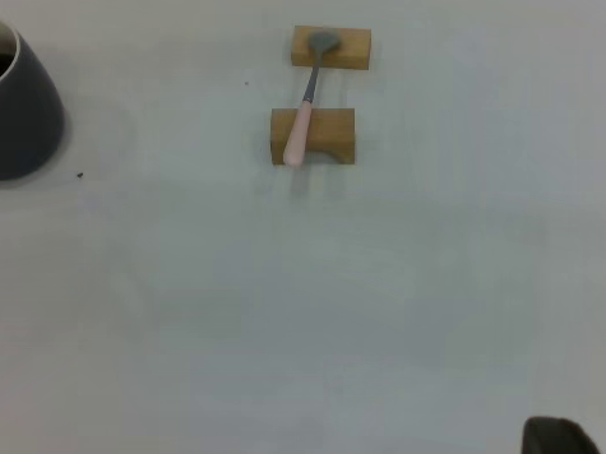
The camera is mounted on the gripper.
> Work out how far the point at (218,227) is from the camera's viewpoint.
The point at (218,227) sits about 22 inches away.
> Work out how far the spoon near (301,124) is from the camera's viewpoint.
The spoon near (301,124) sits about 21 inches away.
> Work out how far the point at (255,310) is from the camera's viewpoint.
The point at (255,310) sits about 20 inches away.
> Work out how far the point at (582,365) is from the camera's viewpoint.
The point at (582,365) sits about 19 inches away.
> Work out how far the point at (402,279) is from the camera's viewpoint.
The point at (402,279) sits about 21 inches away.
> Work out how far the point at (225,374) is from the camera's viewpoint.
The point at (225,374) sits about 19 inches away.
